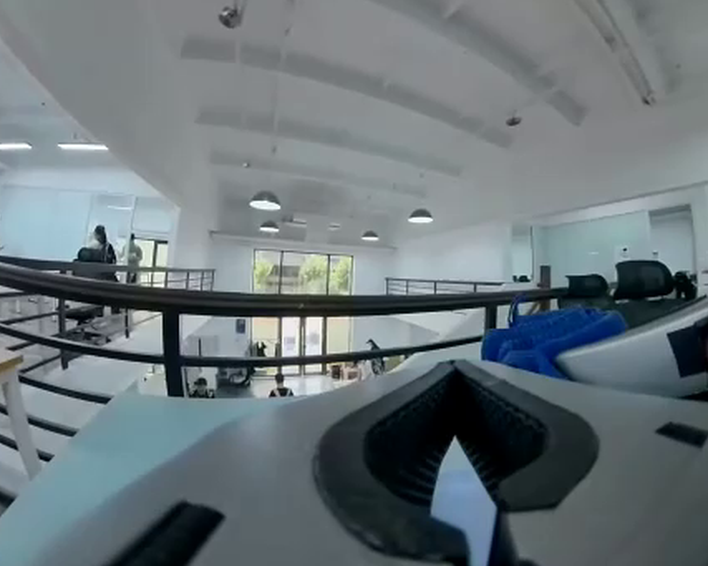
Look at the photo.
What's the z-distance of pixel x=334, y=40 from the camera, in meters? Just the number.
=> 2.15
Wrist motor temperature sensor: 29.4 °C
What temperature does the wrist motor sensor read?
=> 29.4 °C
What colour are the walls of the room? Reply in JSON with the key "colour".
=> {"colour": "white"}
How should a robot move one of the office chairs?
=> Push it slowly, keeping clear of obstacles.
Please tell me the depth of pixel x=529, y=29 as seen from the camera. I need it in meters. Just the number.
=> 1.34
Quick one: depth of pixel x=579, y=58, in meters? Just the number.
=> 1.42
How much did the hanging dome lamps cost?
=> The photo can't show what the lamps cost, so I can't tell.
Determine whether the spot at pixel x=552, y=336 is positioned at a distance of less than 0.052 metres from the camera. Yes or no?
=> no
